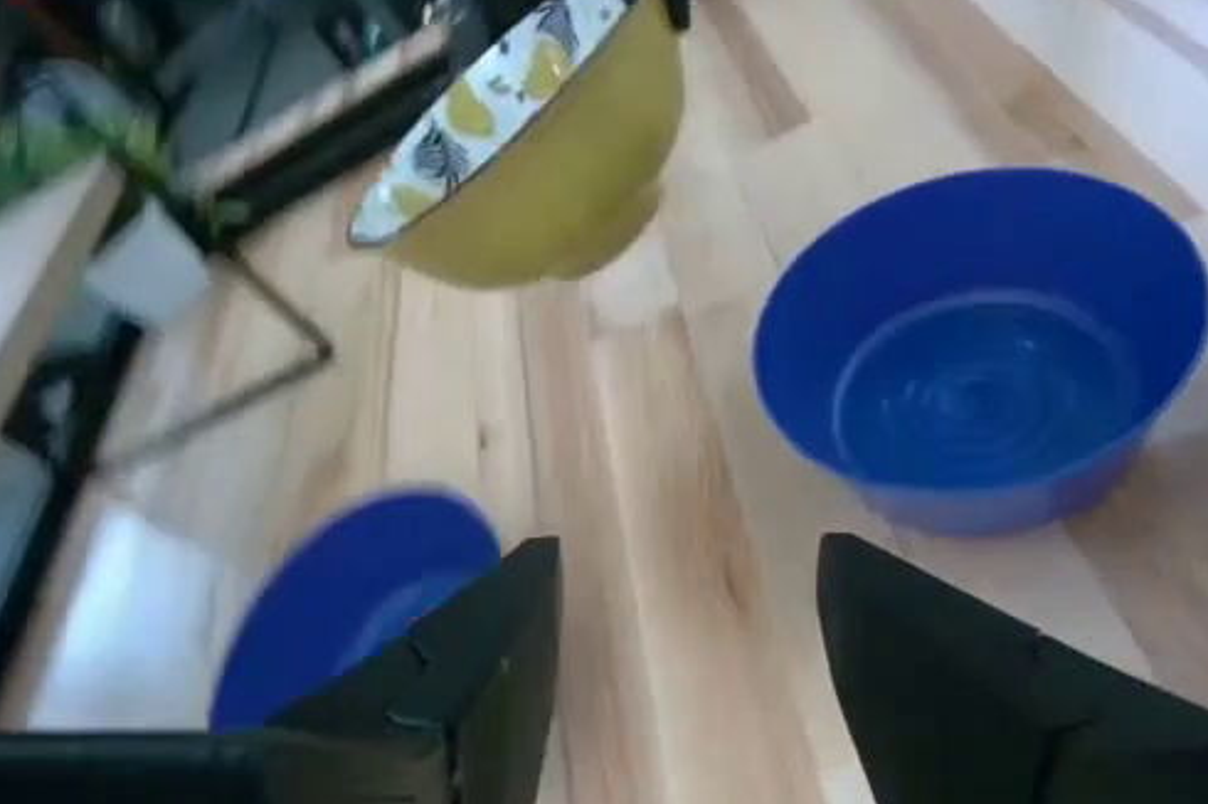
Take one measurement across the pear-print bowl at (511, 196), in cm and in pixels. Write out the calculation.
Physical size: about 9.6 cm
Edges: (430, 273), (672, 30)
Size in pixels = sqrt((672 - 430)^2 + (273 - 30)^2) = 343 px
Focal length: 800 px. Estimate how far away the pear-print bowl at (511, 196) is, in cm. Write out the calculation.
Distance = focal length * physical size / size in pixels = 800 * 9.6 / 343 = 22.4 cm
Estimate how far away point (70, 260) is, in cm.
31.3
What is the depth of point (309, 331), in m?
0.47
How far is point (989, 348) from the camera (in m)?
0.27
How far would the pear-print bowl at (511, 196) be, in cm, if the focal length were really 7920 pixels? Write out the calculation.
Distance = focal length * physical size / size in pixels = 7920 * 9.6 / 343 = 221.7 cm
